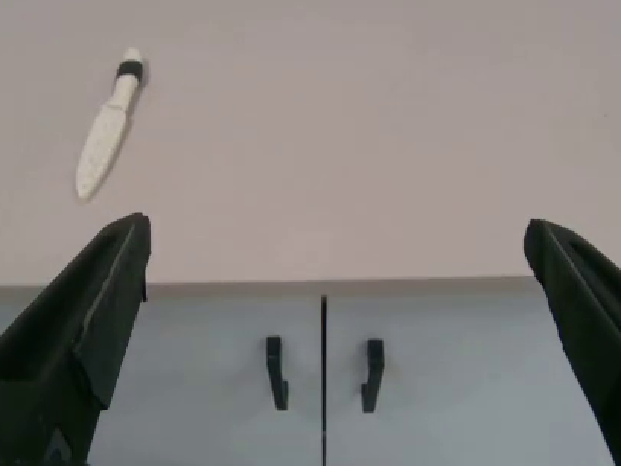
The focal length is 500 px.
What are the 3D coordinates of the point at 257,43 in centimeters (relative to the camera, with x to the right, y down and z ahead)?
(-5.9, -21.4, 56.9)

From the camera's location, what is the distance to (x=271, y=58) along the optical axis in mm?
543

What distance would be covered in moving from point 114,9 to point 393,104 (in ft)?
1.283

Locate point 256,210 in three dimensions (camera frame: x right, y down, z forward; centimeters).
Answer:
(-4.1, -1.6, 37.7)

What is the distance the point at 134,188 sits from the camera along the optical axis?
1.310 ft

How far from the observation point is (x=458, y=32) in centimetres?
54.9

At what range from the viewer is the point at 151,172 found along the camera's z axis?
413 millimetres

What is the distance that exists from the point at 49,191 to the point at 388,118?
0.291m

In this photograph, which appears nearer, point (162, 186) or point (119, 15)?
point (162, 186)

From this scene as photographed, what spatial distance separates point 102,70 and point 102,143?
0.133 metres

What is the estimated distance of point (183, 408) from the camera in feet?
1.661

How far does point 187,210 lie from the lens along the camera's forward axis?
1.248 feet

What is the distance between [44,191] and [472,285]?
1.084 feet

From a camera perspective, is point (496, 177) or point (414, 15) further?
point (414, 15)

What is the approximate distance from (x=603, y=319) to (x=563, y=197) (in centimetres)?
30.8

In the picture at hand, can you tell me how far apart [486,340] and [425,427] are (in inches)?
7.18

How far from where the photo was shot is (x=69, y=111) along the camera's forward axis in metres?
0.467

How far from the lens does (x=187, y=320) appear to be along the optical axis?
0.374m

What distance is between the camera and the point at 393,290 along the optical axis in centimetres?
32.7

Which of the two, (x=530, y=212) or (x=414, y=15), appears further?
(x=414, y=15)

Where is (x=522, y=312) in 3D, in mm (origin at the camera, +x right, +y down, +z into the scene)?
(149, 56, 351)
